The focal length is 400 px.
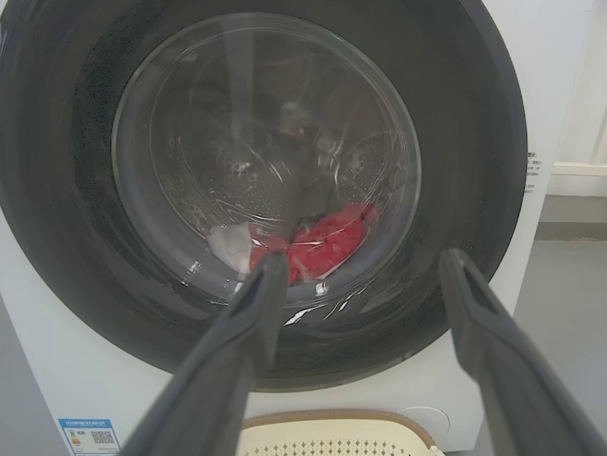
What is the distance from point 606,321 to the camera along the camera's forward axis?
0.902 m

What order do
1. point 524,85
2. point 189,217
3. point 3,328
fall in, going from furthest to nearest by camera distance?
point 3,328
point 189,217
point 524,85

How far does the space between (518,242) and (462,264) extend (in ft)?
1.315

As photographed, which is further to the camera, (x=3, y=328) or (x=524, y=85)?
(x=3, y=328)

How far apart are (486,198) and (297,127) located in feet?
0.712

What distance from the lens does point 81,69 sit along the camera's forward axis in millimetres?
354

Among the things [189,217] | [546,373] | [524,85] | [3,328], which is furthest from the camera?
[3,328]

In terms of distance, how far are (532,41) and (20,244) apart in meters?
0.531

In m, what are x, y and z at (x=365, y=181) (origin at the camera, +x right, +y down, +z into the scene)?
(0.074, -0.054, 0.459)

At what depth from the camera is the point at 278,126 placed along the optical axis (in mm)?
442

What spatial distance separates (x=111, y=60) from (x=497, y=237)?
390 mm

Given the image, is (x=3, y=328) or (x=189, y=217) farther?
(x=3, y=328)

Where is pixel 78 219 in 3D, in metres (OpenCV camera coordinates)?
(-0.215, -0.009, 0.410)

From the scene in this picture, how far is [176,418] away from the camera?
65 millimetres

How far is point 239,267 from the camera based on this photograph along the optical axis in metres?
0.508

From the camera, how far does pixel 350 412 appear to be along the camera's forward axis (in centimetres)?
54.5

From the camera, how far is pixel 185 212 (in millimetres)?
534

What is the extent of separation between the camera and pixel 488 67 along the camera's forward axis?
12.15 inches

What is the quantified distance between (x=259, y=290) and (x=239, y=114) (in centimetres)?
37.2

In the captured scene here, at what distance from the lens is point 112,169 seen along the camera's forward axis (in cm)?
42.0

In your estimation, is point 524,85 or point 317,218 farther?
point 317,218

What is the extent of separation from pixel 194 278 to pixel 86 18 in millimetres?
270

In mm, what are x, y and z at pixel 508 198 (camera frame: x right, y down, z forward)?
(198, -28, 355)
